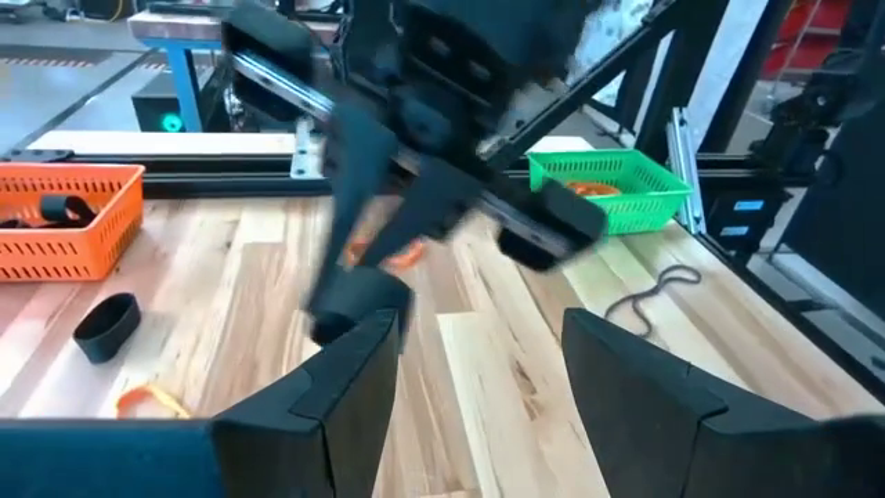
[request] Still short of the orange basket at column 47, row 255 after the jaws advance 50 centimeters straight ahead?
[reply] No.
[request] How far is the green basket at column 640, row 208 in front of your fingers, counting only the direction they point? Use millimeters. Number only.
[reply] 365
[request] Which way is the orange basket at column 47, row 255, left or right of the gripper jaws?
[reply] left
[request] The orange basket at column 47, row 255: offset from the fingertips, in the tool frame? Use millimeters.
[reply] left by 314, then down by 62, then forward by 219
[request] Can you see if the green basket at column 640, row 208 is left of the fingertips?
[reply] No.
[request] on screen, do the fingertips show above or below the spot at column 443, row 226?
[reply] Below.
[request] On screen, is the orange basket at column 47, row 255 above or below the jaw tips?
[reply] Above.
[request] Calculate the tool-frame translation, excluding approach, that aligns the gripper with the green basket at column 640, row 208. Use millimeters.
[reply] right by 196, then down by 62
